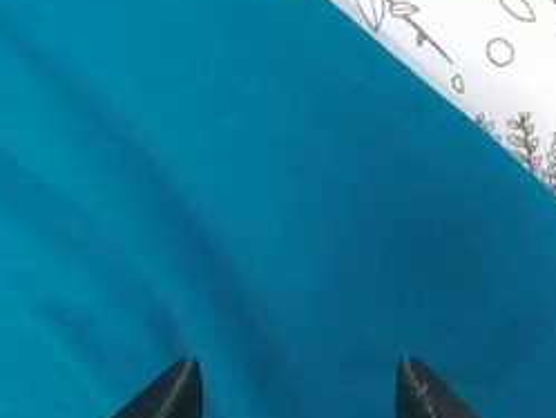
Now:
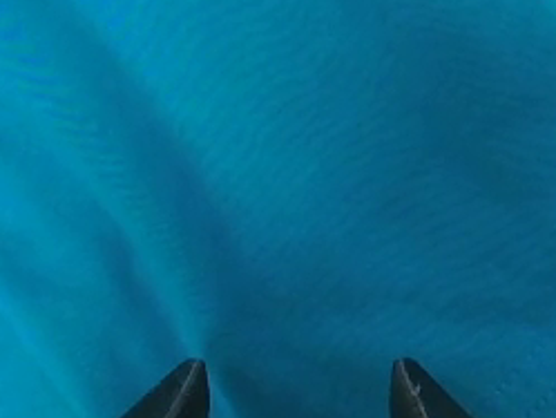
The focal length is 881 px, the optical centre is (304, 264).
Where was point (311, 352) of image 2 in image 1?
[313, 403]
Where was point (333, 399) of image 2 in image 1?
out of view
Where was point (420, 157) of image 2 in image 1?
[396, 252]
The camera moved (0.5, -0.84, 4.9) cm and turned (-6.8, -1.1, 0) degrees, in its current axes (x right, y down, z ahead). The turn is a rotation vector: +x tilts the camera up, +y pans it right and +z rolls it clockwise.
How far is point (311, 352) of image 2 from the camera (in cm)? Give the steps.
Same point in image 1: (313, 403)
Lens distortion: small
Corrected for the turn = (313, 403) rotated by (6.8, 1.1, 0) degrees = (330, 297)
Disparity in y = 297 - 352 = -55 px
Pixels from centre = 297 - 264 = 33 px
Depth = (focal length * move down - pixels from centre * move ahead) / disparity = (881 * (-0.84) - 33 * 4.9) / (-55) = (-740.04 - 161.7) / (-55) = -901.74 / (-55) = 16.4 cm
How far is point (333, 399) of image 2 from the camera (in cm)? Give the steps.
Same point in image 1: out of view, so can't triangulate
Depth: about 16.4 cm
